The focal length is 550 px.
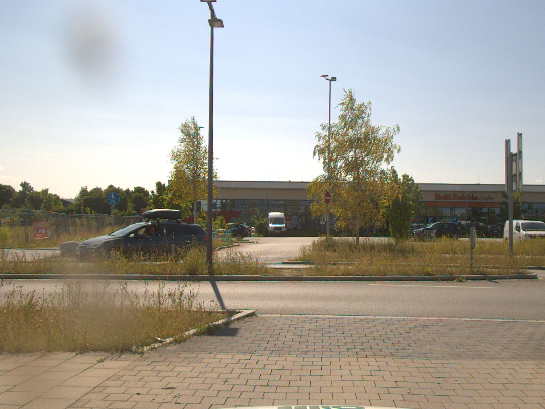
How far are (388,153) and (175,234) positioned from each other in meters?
15.7

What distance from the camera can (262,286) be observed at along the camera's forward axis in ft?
41.7

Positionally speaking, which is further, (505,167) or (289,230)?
(289,230)

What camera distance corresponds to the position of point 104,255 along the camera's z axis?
619 inches

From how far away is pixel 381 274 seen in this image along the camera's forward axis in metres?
14.3

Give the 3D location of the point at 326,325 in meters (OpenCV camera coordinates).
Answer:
(0.82, 1.74, 8.31)

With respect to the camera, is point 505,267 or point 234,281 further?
point 505,267

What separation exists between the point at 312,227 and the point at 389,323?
215ft

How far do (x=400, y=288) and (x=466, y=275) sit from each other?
9.42ft

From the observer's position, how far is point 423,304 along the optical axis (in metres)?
10.3

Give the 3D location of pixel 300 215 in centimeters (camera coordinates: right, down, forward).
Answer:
(375, 145, 7409)

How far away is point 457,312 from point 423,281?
13.9ft

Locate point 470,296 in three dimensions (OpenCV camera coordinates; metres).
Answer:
(4.05, 1.80, 11.12)

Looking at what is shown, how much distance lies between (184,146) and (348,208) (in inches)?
380

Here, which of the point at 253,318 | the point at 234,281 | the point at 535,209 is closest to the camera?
the point at 253,318

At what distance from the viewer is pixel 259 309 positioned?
9192 mm

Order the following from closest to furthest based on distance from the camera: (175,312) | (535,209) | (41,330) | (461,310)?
(41,330)
(175,312)
(461,310)
(535,209)

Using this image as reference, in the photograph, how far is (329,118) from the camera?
34923mm

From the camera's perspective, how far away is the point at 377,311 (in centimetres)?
982

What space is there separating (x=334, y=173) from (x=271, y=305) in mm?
19397

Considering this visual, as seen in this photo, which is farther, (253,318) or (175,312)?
(253,318)

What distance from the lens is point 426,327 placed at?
26.8 ft

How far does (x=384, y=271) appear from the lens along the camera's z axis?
1446cm
